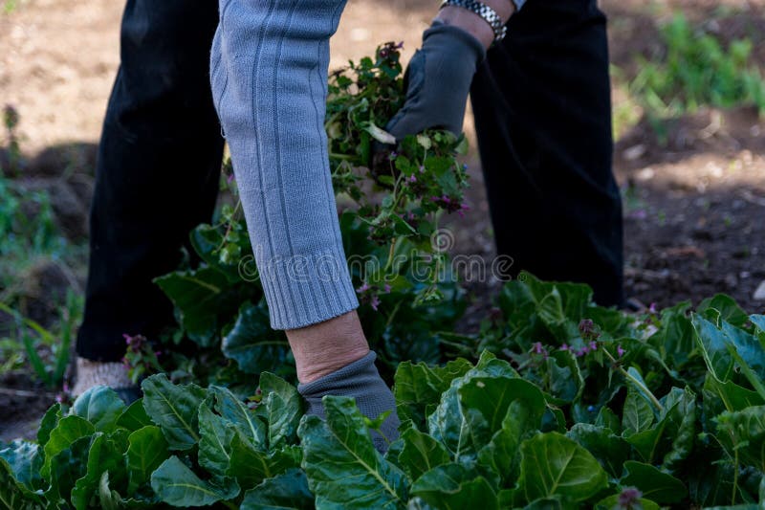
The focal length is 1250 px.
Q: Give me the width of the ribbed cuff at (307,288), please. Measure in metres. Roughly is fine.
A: 0.08 m.
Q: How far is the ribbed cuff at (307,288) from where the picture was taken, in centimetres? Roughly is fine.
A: 111 cm.
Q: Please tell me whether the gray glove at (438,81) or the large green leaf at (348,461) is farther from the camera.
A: The gray glove.
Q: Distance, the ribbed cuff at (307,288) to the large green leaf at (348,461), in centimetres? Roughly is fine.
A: 17 cm.
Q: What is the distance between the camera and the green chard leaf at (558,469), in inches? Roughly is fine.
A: 38 in.
